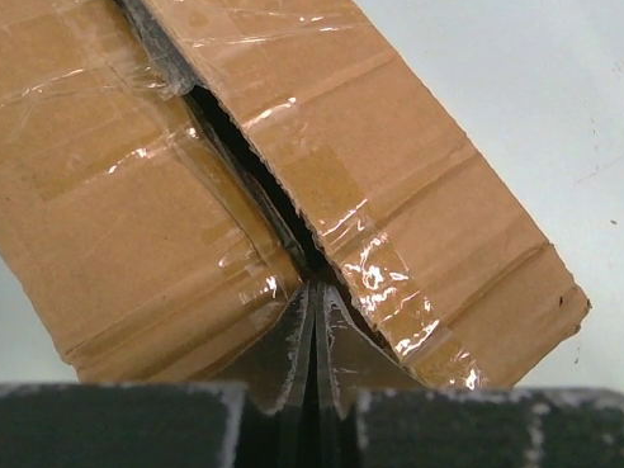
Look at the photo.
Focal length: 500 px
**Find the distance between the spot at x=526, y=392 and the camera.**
approximately 3.7 centimetres

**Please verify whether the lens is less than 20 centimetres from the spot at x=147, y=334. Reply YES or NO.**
YES

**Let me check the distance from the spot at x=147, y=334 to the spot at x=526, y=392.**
approximately 10.7 centimetres

